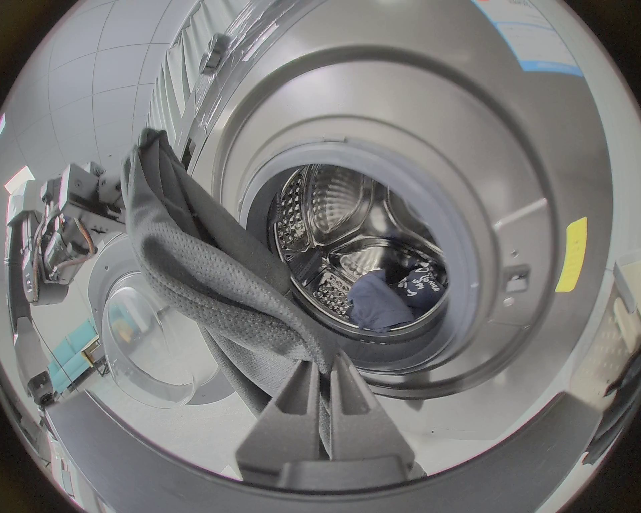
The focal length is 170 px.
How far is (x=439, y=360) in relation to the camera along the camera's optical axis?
0.158 meters

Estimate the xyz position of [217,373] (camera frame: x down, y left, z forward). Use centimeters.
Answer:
(27.5, 24.1, 31.6)

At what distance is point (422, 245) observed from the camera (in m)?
0.402

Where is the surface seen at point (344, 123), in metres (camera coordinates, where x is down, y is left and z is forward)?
(-0.105, -0.018, 0.116)

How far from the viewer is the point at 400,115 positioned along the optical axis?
9.2cm

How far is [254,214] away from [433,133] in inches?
9.08

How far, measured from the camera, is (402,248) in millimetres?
440

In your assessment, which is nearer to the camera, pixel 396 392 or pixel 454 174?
pixel 454 174

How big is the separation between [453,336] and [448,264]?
0.085m

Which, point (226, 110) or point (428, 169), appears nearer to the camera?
point (428, 169)

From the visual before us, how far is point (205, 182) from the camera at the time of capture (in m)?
0.257

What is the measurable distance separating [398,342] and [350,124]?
0.953 feet

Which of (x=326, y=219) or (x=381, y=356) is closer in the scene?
(x=381, y=356)

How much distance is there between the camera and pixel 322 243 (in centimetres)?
58.6

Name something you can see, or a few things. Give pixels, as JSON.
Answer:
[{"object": "garment", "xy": [214, 281]}]

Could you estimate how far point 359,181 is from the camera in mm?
413

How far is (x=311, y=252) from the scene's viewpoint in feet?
1.862

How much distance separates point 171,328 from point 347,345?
0.361 metres
